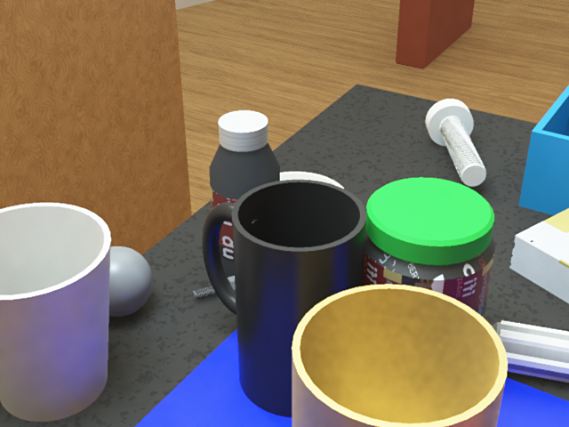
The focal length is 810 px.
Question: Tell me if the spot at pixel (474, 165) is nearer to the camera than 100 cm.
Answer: Yep

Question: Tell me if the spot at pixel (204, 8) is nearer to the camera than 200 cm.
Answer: Nope

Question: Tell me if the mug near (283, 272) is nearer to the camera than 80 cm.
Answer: Yep

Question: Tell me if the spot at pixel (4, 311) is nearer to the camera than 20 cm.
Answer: Nope

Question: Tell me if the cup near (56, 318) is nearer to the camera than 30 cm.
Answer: Nope

